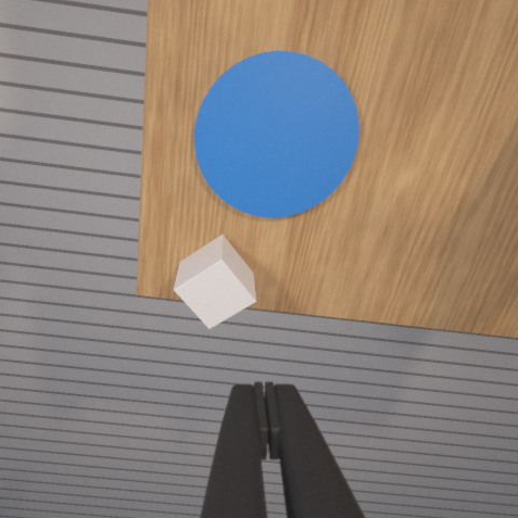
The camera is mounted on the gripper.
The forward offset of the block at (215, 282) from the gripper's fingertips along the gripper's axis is 12.2 centimetres.
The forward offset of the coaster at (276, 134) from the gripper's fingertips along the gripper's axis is 14.8 centimetres.
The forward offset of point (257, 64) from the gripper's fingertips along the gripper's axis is 14.6 centimetres.
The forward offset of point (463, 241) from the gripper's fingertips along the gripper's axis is 15.6 centimetres.
